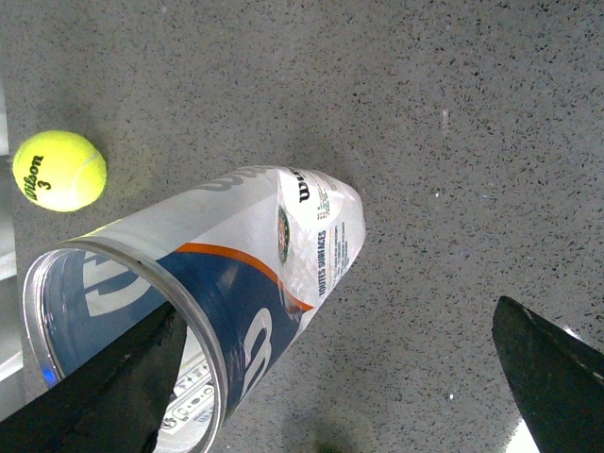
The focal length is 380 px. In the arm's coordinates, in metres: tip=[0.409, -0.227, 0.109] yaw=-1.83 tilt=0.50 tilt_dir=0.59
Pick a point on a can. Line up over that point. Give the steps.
Can: at (248, 249)
Where the gripper would land: (411, 213)
Offset right in the picture ≈ -0.035 m
Offset up in the picture ≈ 0.010 m (measured parallel to the ground, though from here the point appears below the landing spot)
Picture right, in the arm's axes = (cos(yaw), sin(yaw)) = (cos(-1.83), sin(-1.83)) = (-0.256, -0.967)
Picture up, in the arm's axes = (-sin(yaw), cos(yaw)) = (0.967, -0.256)
Move = offset right · picture right + offset up · picture up = -0.035 · (-0.256, -0.967) + 0.010 · (0.967, -0.256) = (0.019, 0.031) m
Goal = tip + move = (0.409, -0.227) + (0.019, 0.031) = (0.428, -0.196) m
Length of the move = √(0.019² + 0.031²) = 0.036 m
Lined up to begin with (within 0.02 m)? 0.036 ≥ 0.02, so no
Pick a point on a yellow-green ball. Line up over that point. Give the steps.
Yellow-green ball: at (59, 170)
Where the gripper would land: (411, 213)
Offset right in the picture ≈ -0.274 m
Offset up in the picture ≈ 0.024 m
Picture right, in the arm's axes = (cos(yaw), sin(yaw)) = (cos(-1.83), sin(-1.83)) = (-0.256, -0.967)
Picture up, in the arm's axes = (-sin(yaw), cos(yaw)) = (0.967, -0.256)
Move = offset right · picture right + offset up · picture up = -0.274 · (-0.256, -0.967) + 0.024 · (0.967, -0.256) = (0.093, 0.259) m
Goal = tip + move = (0.409, -0.227) + (0.093, 0.259) = (0.502, 0.032) m
Length of the move = √(0.093² + 0.259²) = 0.275 m
Lined up to begin with (within 0.02 m)? 0.275 ≥ 0.02, so no
